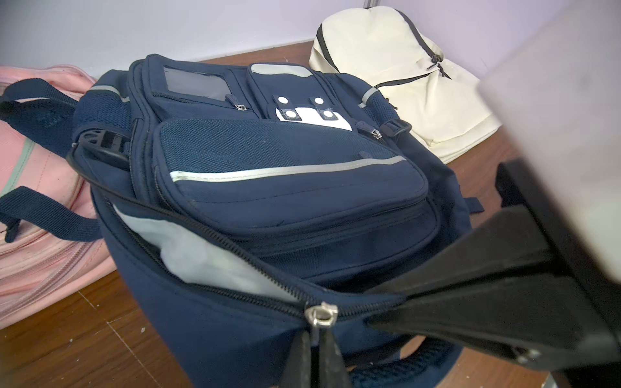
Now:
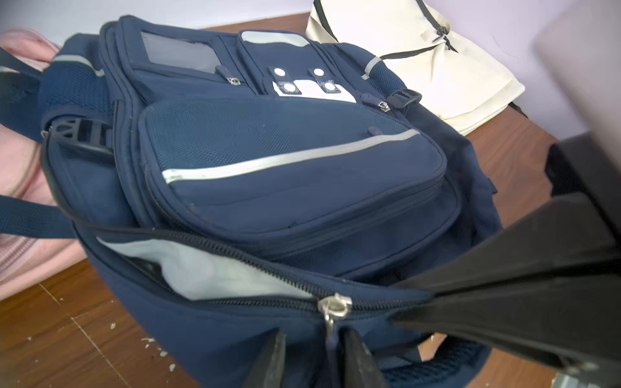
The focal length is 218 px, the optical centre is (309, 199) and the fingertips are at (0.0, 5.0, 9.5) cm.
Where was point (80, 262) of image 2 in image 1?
[113, 272]
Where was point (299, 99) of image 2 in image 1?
[298, 124]
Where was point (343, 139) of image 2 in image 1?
[335, 160]
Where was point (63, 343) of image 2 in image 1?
[100, 344]
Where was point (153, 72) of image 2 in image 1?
[170, 98]
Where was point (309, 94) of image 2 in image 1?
[308, 121]
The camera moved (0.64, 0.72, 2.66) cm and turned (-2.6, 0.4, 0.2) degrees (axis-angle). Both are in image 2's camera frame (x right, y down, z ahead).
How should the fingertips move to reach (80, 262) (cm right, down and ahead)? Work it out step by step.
Same point in image 1: (113, 272)
Lens distortion: small
Without the rotation = (113, 272) rotated by (2.6, -0.4, -0.2) degrees = (113, 262)
Parallax in x = 113 − 80 = 33 px
Pixels from centre = 113 − 309 = -196 px
Depth = (focal length × move right − pixels from centre × move ahead) / parallax = (218 × 0.64 − (-196) × 2.66) / 33 = (139.52 − (-521.36)) / 33 = 660.88 / 33 = 20.0 cm
Right of the camera ≈ -21.2 cm
Down from the camera ≈ 5.4 cm
From the fingertips = (right, down, depth) − fingertips = (-21.2, 5.4, 20.0) − (0.0, 5.0, 9.5) = (-21.2, 0.4, 10.5) cm
If I closed now, would that point be between the fingertips? no
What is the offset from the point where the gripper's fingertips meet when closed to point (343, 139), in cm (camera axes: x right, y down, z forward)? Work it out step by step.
Same point in image 1: (335, 160)
Lens distortion: small, but non-square pixels can throw off triangulation
Depth by eye ≈ 18.7 cm
Right of the camera ≈ 3.0 cm
Down from the camera ≈ -4.8 cm
From the fingertips = (right, down, depth) − fingertips = (3.0, -4.8, 18.7) − (0.0, 5.0, 9.5) = (3.0, -9.8, 9.2) cm
If I closed now, would that point be between the fingertips? no
